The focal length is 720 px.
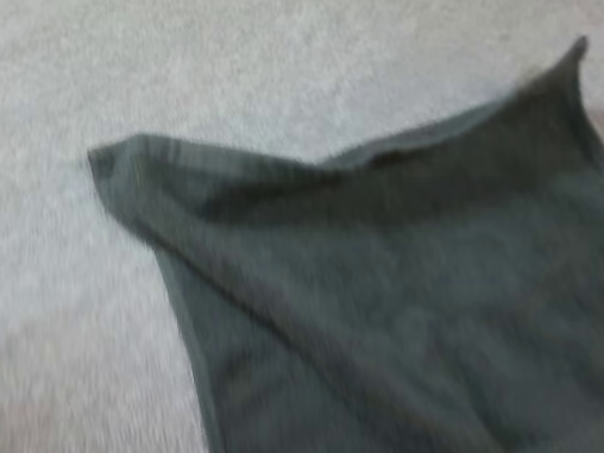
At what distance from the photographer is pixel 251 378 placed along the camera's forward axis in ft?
0.881

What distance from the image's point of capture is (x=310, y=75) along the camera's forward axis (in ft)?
1.052

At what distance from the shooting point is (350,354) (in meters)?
0.273

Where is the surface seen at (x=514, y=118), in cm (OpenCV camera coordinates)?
(9.4, -4.8, 32.4)

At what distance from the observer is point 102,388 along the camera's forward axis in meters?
0.254

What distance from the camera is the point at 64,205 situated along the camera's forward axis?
28.1cm

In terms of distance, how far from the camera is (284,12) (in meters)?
0.329

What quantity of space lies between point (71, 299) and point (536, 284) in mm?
182

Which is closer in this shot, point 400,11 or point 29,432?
point 29,432

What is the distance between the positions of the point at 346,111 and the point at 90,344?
0.145 m

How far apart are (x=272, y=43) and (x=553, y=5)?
0.138 metres

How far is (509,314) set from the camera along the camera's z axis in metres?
0.289

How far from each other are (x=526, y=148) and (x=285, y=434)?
0.163 m

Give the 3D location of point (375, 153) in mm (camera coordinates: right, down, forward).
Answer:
(31, -31, 310)

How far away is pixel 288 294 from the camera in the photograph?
0.916 ft

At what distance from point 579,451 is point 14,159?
244mm

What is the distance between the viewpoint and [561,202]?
0.312 meters

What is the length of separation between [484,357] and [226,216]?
4.54 inches

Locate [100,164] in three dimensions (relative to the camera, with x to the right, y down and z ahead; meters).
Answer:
(-0.080, -0.025, 0.290)
